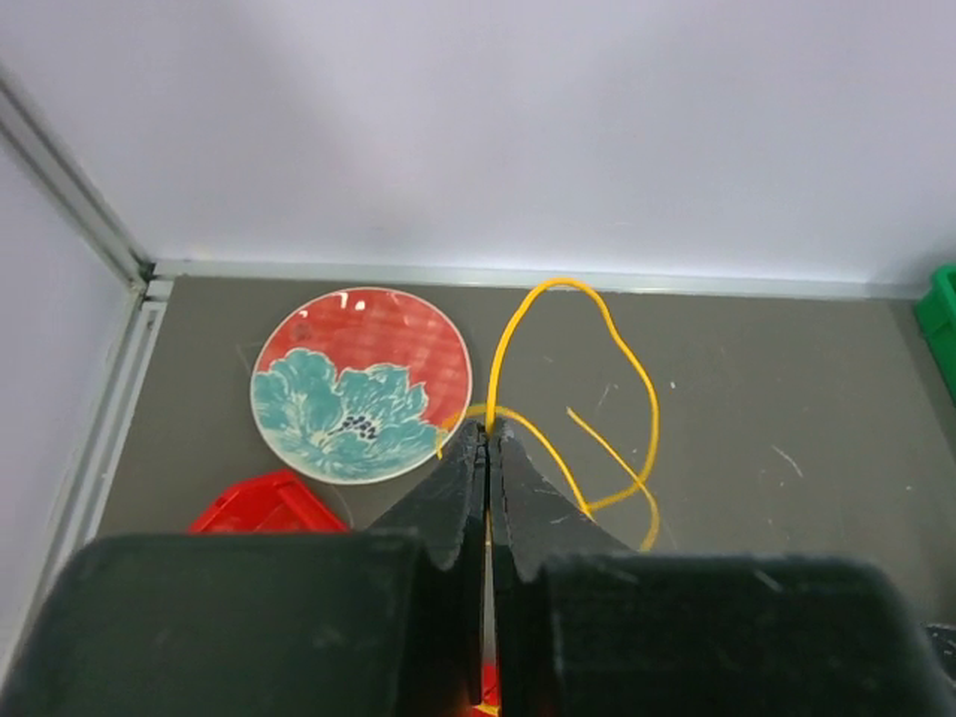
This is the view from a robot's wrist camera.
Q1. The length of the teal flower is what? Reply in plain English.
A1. The actual length of the teal flower is close to 18.3 cm.

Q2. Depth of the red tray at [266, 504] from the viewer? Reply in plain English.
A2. The range from the camera to the red tray at [266, 504] is 50.8 cm.

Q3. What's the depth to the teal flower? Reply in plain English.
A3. The range from the camera to the teal flower is 58.0 cm.

